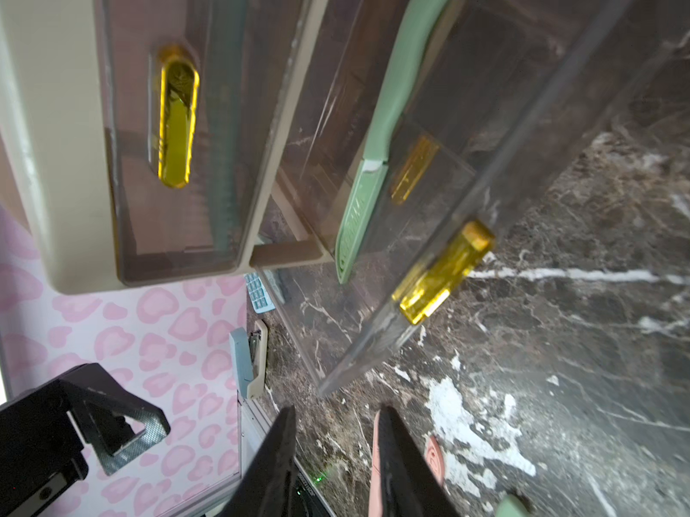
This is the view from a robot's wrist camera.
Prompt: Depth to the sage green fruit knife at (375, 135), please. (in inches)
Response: 6.9 in

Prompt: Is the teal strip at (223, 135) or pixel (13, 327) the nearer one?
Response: the teal strip at (223, 135)

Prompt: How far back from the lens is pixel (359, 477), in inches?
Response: 14.9 in

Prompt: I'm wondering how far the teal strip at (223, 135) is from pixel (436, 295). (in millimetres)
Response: 113 mm

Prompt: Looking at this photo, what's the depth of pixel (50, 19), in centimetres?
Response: 8.0 cm

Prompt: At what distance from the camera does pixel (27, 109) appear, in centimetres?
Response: 9.0 cm

